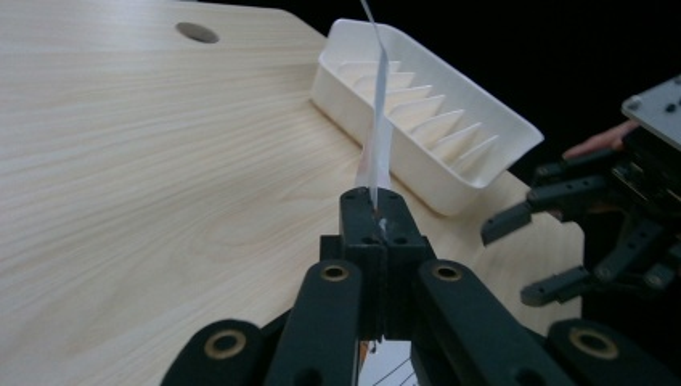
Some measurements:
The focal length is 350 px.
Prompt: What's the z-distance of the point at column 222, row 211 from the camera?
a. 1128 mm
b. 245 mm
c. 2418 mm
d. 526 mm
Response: b. 245 mm

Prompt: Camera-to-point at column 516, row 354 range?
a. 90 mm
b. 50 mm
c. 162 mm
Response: b. 50 mm

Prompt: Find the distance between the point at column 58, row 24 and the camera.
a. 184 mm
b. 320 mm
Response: b. 320 mm

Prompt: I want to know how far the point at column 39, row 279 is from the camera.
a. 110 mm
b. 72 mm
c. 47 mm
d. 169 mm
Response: d. 169 mm

